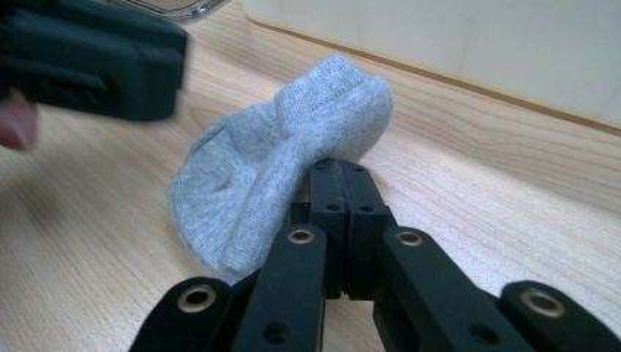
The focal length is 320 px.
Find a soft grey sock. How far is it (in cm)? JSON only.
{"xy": [322, 121], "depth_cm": 9.1}
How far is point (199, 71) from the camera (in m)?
0.207
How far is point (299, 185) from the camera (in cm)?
8.7
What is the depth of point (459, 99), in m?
0.157
